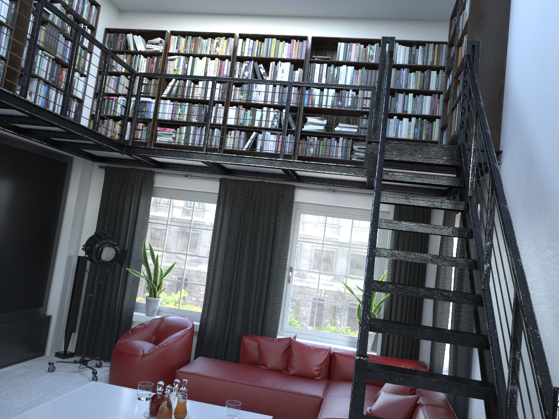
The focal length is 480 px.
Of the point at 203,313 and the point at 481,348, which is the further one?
the point at 203,313

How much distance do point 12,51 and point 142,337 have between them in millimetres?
3220

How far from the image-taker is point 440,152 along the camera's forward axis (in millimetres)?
3501

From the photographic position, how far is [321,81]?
567cm

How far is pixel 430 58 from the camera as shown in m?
5.47

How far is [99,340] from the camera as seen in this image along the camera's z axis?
5.92 meters

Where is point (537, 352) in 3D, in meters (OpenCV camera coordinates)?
(0.84, 0.53, 1.57)

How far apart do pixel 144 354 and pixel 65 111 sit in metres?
2.50

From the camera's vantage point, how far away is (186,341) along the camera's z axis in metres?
5.12

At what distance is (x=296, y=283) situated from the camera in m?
5.80

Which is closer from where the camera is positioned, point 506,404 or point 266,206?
point 506,404

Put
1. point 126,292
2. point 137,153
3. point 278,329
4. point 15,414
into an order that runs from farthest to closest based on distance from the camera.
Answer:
point 126,292 → point 278,329 → point 137,153 → point 15,414

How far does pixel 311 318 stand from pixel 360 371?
14.4ft

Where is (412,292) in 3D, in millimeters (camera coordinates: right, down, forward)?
(674, 516, 2443)

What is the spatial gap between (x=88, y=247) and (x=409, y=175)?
12.2 ft

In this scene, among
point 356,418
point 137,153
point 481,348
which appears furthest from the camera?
point 137,153

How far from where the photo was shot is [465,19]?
3.92 meters

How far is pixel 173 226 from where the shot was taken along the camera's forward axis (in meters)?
6.18

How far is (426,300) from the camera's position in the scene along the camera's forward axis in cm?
537

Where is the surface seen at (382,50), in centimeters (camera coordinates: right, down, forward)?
(80, -108, 373)

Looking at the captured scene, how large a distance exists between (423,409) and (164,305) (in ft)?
11.6

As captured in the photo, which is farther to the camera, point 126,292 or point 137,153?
point 126,292

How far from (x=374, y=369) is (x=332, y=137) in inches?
155
